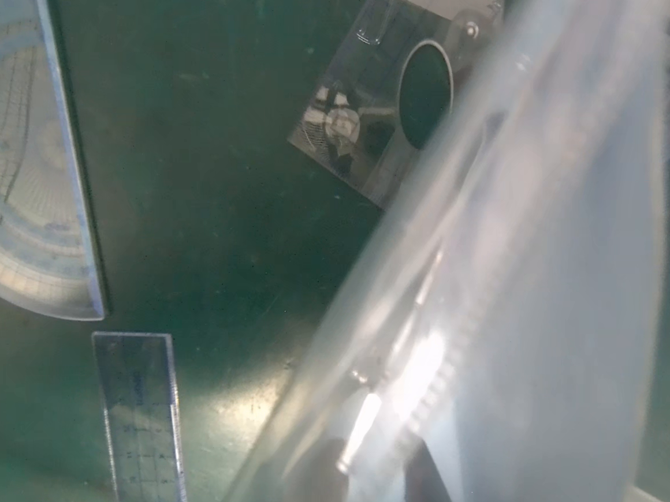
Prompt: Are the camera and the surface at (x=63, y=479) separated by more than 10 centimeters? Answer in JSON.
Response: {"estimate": true}

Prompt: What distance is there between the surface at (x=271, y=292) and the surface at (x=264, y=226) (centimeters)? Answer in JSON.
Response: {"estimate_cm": 2.1}

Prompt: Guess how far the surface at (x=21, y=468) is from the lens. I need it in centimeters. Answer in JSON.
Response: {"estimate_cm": 15.6}

